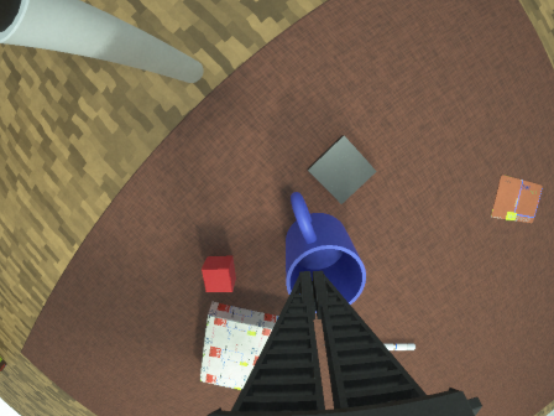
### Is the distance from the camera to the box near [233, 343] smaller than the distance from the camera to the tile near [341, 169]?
Nope.

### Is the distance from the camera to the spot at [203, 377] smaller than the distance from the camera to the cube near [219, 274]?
Nope.

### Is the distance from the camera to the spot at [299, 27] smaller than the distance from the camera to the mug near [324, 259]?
Yep.

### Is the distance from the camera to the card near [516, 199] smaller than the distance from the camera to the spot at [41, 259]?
Yep.

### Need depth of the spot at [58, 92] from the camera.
40.4 inches.

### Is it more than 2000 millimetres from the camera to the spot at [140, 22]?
Nope.

